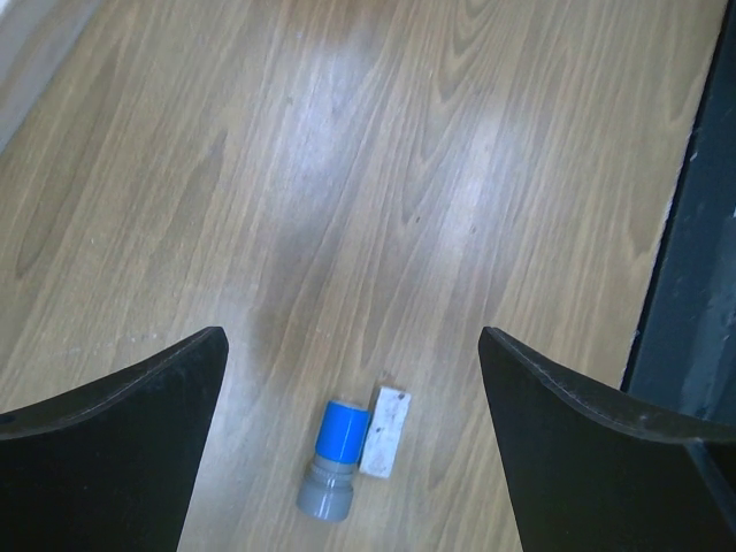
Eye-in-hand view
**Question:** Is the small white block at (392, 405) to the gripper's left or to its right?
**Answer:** right

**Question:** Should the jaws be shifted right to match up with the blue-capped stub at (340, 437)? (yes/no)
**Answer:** no

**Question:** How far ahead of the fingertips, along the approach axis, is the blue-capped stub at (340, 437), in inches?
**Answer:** 0.7

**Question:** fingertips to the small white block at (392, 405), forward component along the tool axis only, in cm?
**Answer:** 4.0

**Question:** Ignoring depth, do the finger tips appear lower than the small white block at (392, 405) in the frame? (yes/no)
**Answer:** no

